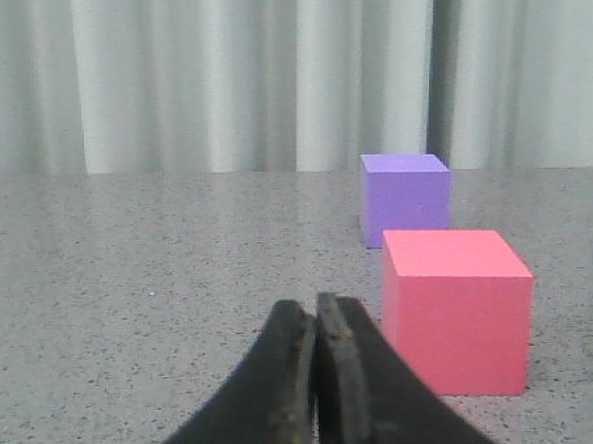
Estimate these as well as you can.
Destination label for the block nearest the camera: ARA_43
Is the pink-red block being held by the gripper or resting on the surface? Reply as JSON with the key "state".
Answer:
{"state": "resting on the surface"}
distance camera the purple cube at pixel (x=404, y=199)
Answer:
around 478 mm
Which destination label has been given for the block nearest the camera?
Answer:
The block nearest the camera should go to ARA_43.
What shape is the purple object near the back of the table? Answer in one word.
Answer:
Cube
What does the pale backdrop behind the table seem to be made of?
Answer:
It looks like hanging fabric, similar to a curtain.
